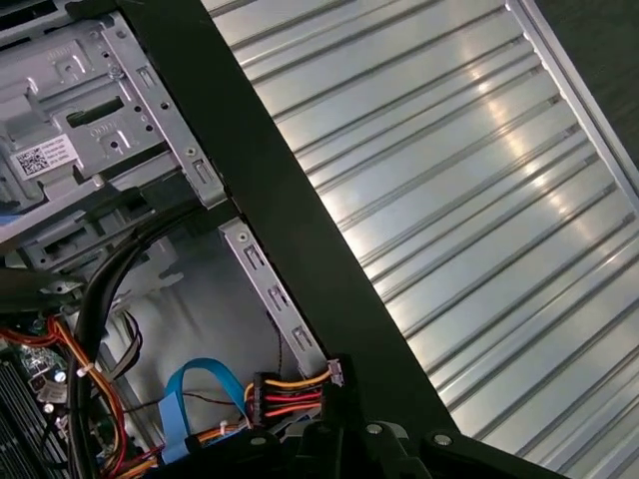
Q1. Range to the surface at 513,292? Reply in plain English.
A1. About 0.403 metres.

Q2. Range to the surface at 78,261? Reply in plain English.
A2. About 0.241 metres.

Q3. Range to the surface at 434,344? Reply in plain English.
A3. About 0.379 metres.

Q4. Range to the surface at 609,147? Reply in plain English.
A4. About 0.455 metres.

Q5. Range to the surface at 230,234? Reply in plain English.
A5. About 0.185 metres.

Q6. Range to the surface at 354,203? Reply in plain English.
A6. About 0.382 metres.

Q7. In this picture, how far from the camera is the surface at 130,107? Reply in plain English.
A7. 0.190 metres from the camera.

